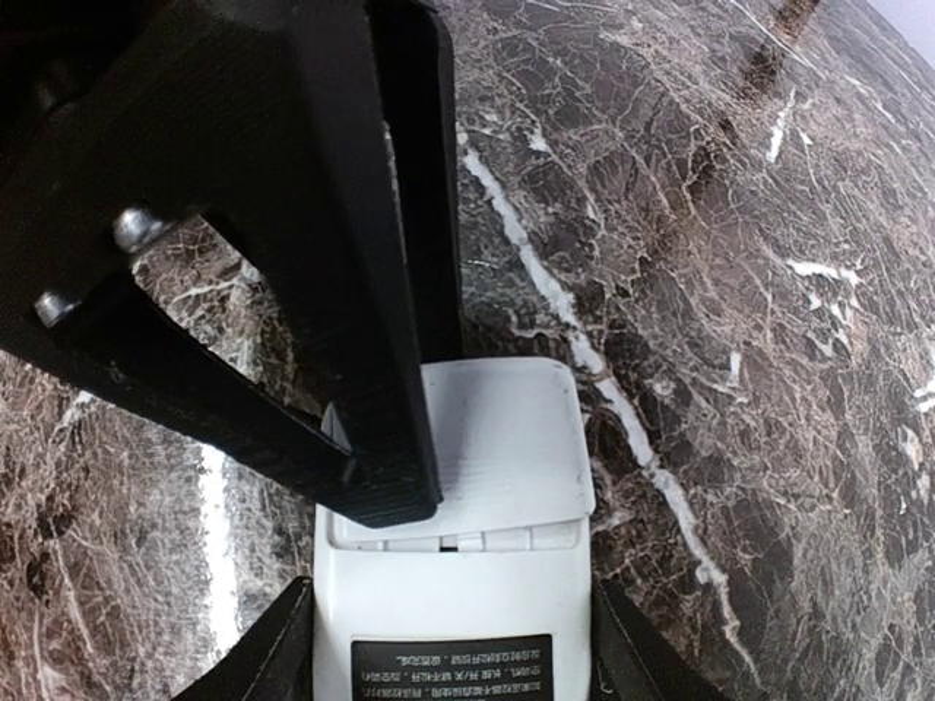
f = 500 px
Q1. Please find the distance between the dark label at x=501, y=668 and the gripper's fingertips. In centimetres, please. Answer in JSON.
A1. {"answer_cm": 1.9}

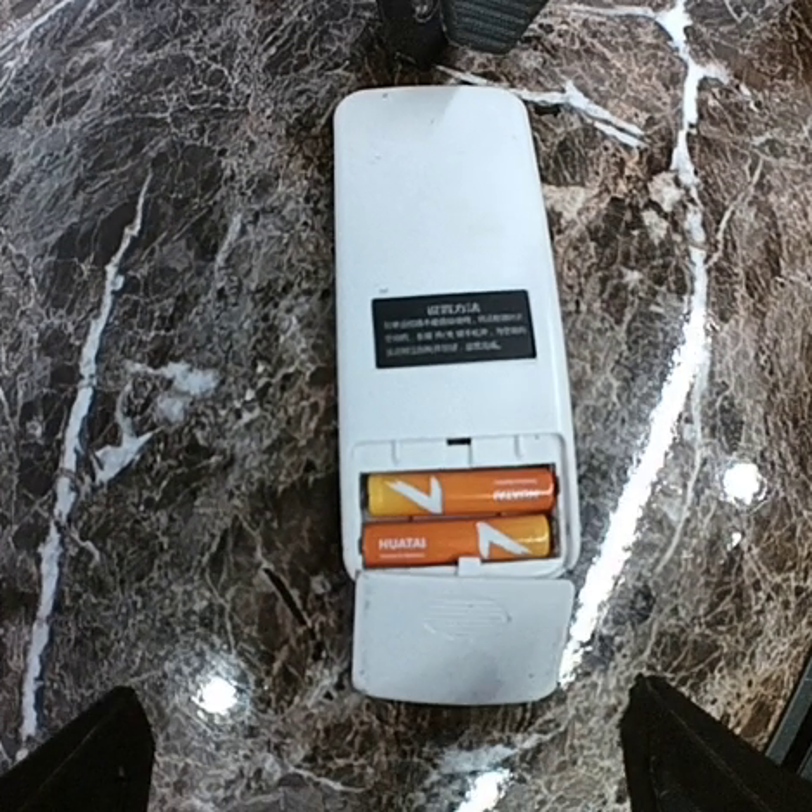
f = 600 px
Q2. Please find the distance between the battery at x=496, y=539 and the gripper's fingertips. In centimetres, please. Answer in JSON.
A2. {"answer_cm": 5.1}

